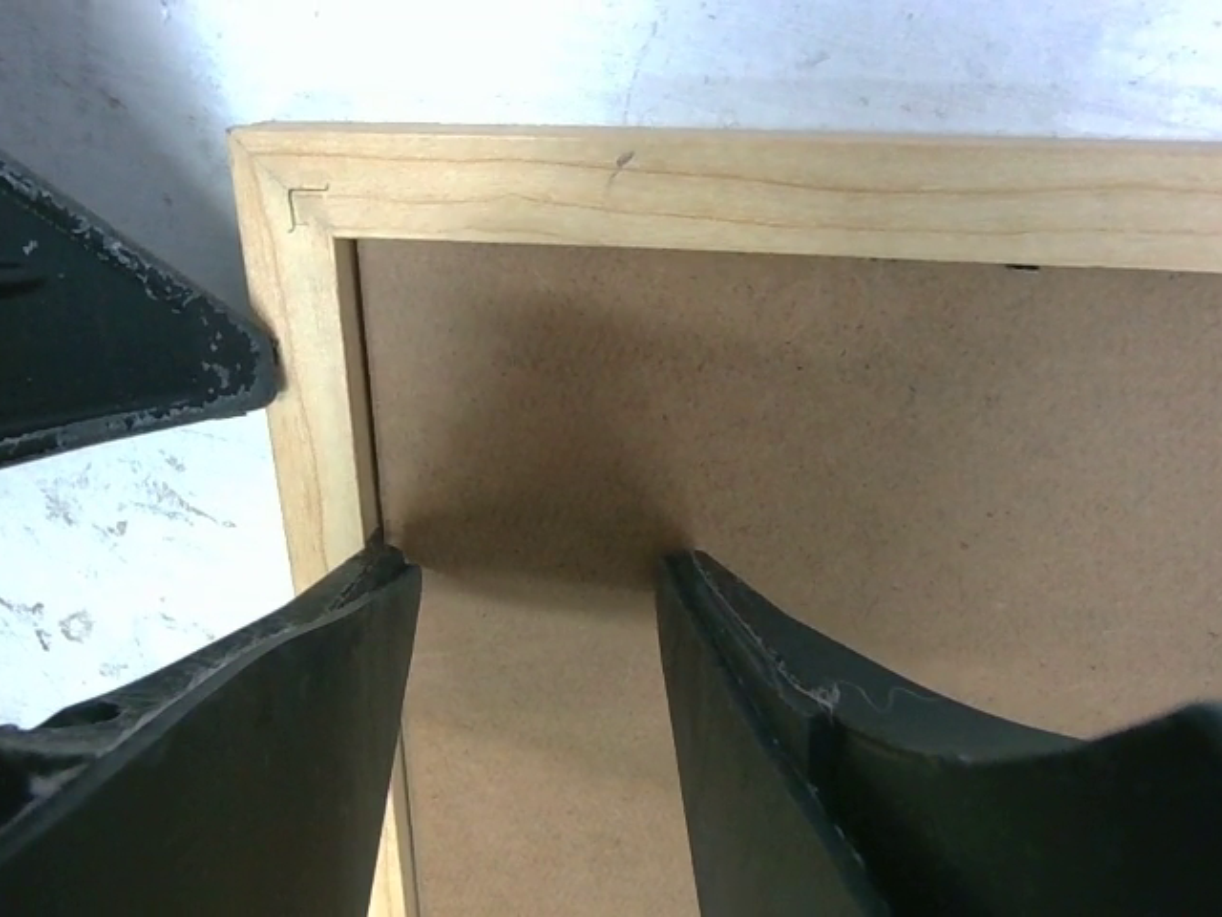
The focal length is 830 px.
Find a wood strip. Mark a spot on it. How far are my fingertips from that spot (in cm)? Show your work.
Where the fingertips would meet: pixel (532, 559), depth ≈ 14.9 cm
Wood strip: pixel (1221, 209), depth ≈ 10.8 cm
Forward = object depth − fingertip depth = 10.8 − 14.9 = -4.1 cm
Right of the fingertips ≈ 9.2 cm
Down from the fingertips ≈ -5.1 cm
Distance = √(forward² + right² + down²) = √((-4.1)² + 9.2² + (-5.1)²) = 11.3 cm
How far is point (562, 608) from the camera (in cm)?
15.8
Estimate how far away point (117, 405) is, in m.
0.119
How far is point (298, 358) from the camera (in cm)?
13.6
